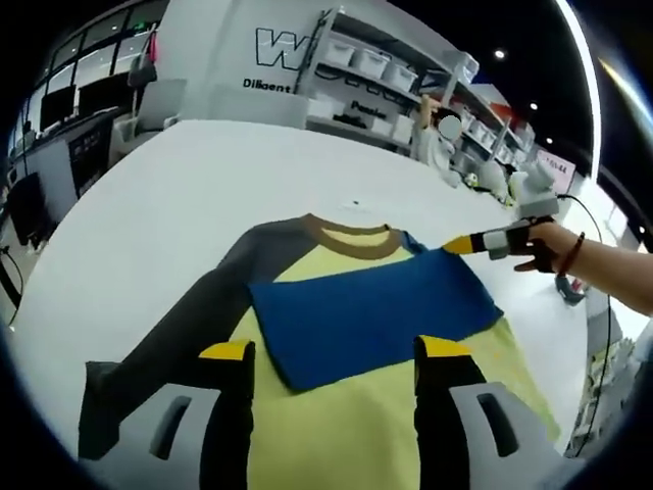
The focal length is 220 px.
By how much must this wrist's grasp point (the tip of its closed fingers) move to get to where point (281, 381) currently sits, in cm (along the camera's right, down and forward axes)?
(-3.2, 4.3, 0.0)

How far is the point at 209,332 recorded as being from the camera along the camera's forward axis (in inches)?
4.50

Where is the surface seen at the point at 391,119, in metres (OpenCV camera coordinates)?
(0.692, -1.431, 2.129)

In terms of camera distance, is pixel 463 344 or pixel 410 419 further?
pixel 463 344

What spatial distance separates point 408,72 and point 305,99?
1611 mm

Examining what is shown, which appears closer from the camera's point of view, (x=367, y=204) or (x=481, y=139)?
(x=367, y=204)

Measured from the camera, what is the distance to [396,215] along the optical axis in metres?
0.393

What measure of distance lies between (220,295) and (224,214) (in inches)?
5.74

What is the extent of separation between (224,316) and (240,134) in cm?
60.7

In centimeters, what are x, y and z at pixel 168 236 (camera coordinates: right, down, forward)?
(-18.2, -0.9, 19.3)

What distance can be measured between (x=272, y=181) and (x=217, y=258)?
20.5cm

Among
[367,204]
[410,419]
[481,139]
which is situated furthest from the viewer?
[481,139]

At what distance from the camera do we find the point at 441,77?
1.884 meters

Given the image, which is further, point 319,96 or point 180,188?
point 319,96

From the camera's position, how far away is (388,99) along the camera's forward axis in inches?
90.61

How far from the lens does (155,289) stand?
144 mm

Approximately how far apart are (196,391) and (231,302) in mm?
94

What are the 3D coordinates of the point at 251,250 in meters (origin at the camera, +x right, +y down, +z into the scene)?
(-0.077, 0.006, 0.201)

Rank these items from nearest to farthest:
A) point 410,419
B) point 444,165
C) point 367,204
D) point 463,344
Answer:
point 410,419, point 463,344, point 367,204, point 444,165

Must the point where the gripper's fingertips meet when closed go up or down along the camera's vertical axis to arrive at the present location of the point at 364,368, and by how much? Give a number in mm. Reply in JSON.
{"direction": "down", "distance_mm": 47}

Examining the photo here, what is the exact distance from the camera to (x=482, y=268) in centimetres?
34.5

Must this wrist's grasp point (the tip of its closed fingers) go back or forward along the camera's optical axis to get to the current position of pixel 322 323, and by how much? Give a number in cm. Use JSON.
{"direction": "forward", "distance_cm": 4.6}

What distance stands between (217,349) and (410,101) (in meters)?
3.172

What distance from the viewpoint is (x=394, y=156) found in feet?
2.995

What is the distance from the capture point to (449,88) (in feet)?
5.564

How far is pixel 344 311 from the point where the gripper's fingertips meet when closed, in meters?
0.064

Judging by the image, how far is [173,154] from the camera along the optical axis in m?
0.351
